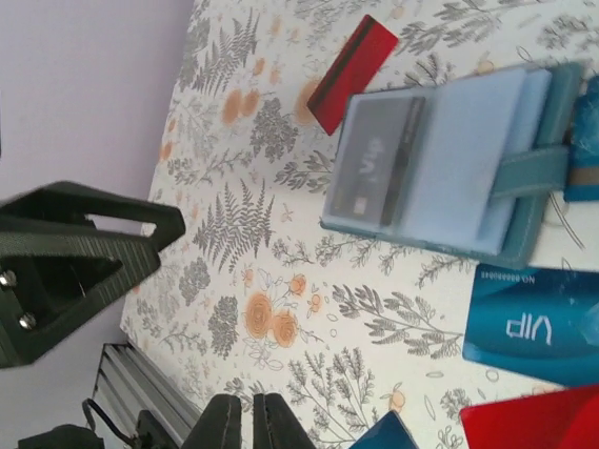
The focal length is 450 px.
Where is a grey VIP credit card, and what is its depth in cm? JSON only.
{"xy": [382, 123], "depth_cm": 30.4}
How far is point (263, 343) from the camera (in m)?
0.395
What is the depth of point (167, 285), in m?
0.587
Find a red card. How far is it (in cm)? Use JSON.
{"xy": [371, 44], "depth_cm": 34.6}
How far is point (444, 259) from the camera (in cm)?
26.5
